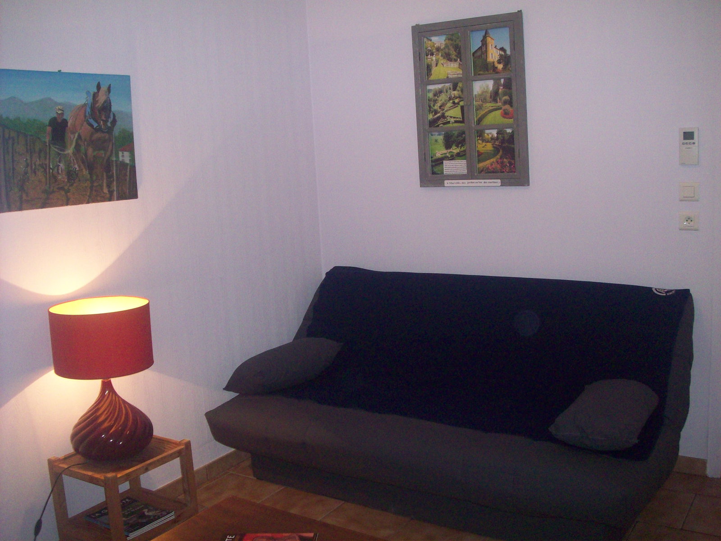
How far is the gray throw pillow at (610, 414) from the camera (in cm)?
289.1
